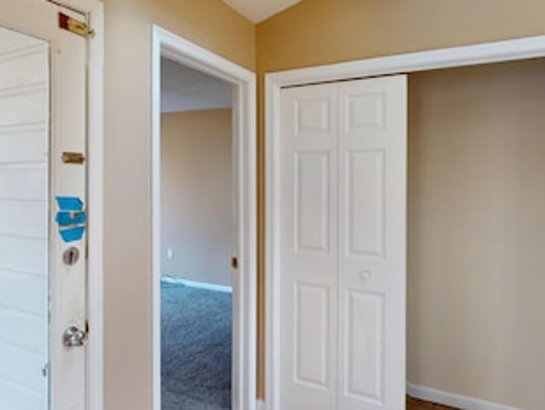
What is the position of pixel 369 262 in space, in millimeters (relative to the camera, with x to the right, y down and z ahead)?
(537, 309, 2389)

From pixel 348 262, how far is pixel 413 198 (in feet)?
2.48

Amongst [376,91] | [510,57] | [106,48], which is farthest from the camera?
[376,91]

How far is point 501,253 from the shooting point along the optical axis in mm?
2657

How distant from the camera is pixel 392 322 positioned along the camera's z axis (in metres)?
2.36

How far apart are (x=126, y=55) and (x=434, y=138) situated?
6.56 ft

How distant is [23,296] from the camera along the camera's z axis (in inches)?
58.3

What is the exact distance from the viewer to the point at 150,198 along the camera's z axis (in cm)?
184

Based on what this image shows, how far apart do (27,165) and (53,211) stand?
186 millimetres

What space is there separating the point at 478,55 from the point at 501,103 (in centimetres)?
70

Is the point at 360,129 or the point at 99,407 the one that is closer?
the point at 99,407

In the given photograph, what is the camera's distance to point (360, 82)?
91.4 inches

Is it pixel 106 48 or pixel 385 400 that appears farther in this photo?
pixel 385 400

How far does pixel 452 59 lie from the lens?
2057mm

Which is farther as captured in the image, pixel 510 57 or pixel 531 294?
pixel 531 294

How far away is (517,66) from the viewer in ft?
8.16

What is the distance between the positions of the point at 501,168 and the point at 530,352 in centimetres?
112

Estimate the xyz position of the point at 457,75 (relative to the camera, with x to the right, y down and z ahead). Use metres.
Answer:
(1.17, -0.84, 2.64)

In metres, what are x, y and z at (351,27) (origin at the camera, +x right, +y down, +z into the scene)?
(0.44, -1.00, 2.30)

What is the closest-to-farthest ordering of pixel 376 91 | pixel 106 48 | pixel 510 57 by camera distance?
pixel 106 48, pixel 510 57, pixel 376 91

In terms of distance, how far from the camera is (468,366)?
2.80 m

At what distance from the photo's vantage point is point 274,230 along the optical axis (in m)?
2.61

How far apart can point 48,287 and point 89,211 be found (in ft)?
0.96
